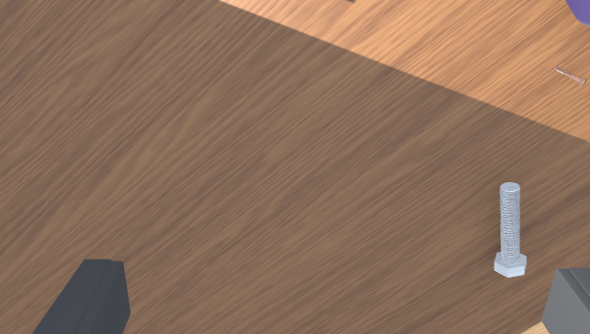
Depth reading at the bolt @ x=570, y=75?
[A] 142.1 centimetres
[B] 42.1 centimetres
[C] 77.4 centimetres
[D] 261.2 centimetres
Answer:
[B]
Depth reading at pixel x=514, y=207?
[A] 22.0 centimetres
[B] 5.3 centimetres
[C] 45.0 centimetres
[D] 10.8 centimetres
Answer:
[C]
Depth reading at pixel x=208, y=328?
[A] 51.5 centimetres
[B] 92.8 centimetres
[C] 28.5 centimetres
Answer:
[A]
Depth reading at pixel x=444, y=301?
[A] 51.4 centimetres
[B] 23.8 centimetres
Answer:
[A]
Depth reading at pixel x=334, y=270?
[A] 20.2 centimetres
[B] 31.5 centimetres
[C] 49.3 centimetres
[D] 12.9 centimetres
Answer:
[C]
Depth reading at pixel x=232, y=130?
[A] 19.7 centimetres
[B] 93.9 centimetres
[C] 43.0 centimetres
[D] 205.1 centimetres
Answer:
[C]
Distance of pixel x=176, y=61 from the lens?
[A] 16.2 centimetres
[B] 40.5 centimetres
[C] 64.0 centimetres
[D] 25.7 centimetres
Answer:
[B]
